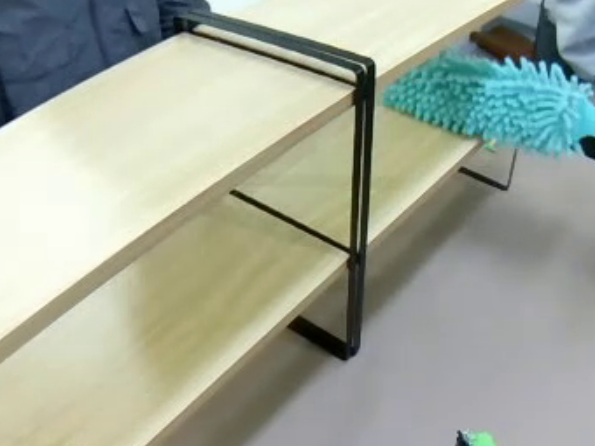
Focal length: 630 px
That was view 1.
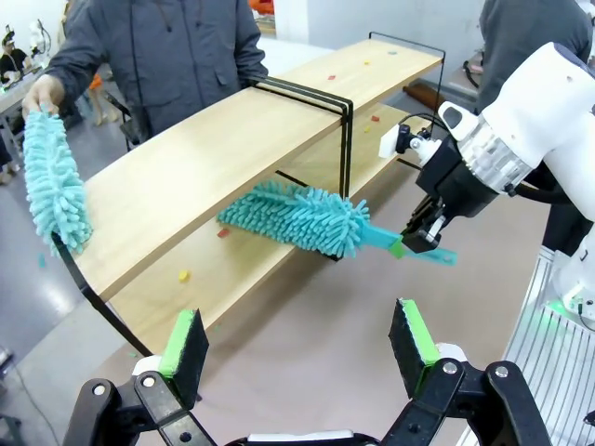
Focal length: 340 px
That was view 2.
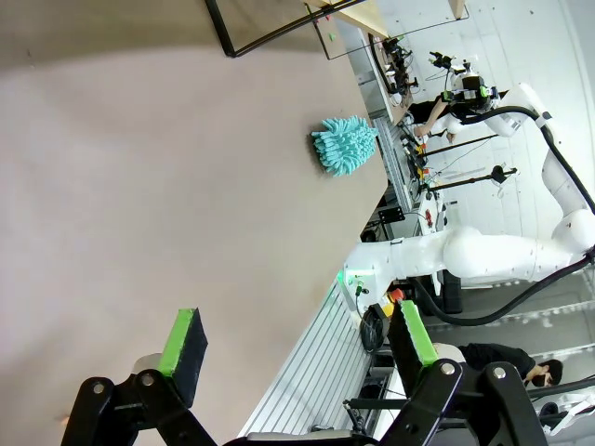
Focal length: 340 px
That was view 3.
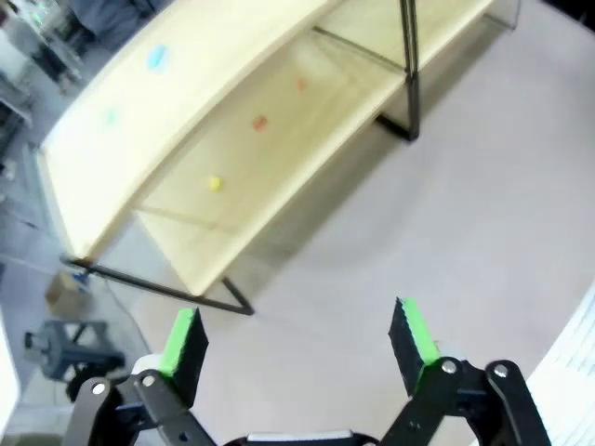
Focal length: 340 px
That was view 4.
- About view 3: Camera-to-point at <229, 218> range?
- 38 cm
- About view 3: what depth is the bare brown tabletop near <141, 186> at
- 28 cm
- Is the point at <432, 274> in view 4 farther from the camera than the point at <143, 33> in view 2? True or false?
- false
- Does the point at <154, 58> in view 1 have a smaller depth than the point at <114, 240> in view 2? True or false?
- false
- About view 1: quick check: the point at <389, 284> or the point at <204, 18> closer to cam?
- the point at <204, 18>
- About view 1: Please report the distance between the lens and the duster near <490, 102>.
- 71 cm
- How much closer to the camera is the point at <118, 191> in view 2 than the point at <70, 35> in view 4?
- 253 cm
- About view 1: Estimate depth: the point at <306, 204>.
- 67 cm
